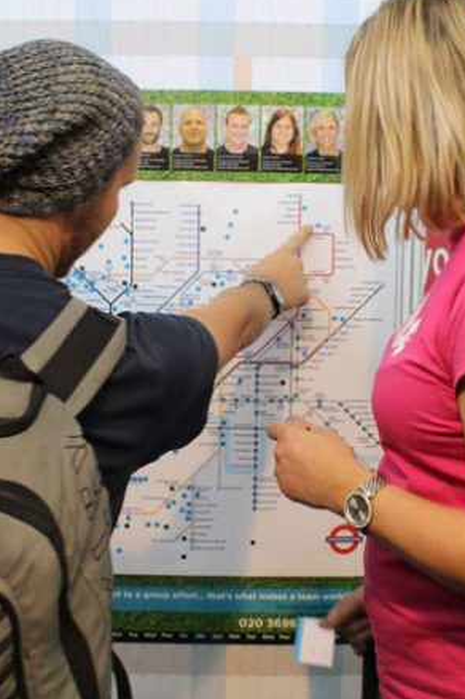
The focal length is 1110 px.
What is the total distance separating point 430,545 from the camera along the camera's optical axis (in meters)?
1.06

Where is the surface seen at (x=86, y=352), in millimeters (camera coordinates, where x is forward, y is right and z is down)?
(951, -126, 3)

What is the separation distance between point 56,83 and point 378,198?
1.28ft

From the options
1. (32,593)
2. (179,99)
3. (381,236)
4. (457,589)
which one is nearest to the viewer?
(32,593)

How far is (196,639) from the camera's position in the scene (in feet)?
5.67

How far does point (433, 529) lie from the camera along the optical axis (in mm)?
1058

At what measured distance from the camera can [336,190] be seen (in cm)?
169

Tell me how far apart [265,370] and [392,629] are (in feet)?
1.86

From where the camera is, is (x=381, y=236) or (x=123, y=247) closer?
(x=381, y=236)

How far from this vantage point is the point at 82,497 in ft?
3.02

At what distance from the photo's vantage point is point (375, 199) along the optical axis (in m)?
1.20

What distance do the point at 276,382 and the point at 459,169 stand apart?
0.63 m

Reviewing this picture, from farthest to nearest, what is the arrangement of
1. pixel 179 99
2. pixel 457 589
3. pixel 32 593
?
pixel 179 99, pixel 457 589, pixel 32 593

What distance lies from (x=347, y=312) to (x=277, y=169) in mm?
243

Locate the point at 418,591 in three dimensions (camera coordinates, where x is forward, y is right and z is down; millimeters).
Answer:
(1195, 199, 261)

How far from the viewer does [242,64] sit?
5.44 feet

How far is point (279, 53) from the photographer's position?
1.66 m

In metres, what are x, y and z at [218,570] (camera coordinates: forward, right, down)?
(1.72, -0.02, 0.35)

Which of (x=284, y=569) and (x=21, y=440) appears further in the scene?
(x=284, y=569)

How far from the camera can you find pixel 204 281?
1685 millimetres

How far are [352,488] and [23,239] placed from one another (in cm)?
42

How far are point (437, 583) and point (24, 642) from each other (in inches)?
19.1

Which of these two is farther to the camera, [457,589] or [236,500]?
[236,500]
